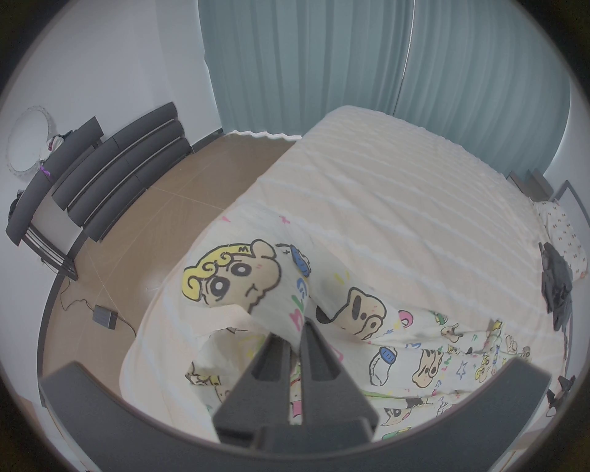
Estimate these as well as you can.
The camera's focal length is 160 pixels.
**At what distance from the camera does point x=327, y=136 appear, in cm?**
48.0 centimeters.

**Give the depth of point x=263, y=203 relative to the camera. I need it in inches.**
11.6 inches.

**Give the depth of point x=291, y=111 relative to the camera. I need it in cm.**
120.7 centimeters.

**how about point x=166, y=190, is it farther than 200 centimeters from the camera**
No.

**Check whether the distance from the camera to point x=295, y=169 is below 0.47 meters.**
Yes.

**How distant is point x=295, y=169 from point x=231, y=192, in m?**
0.752 meters.

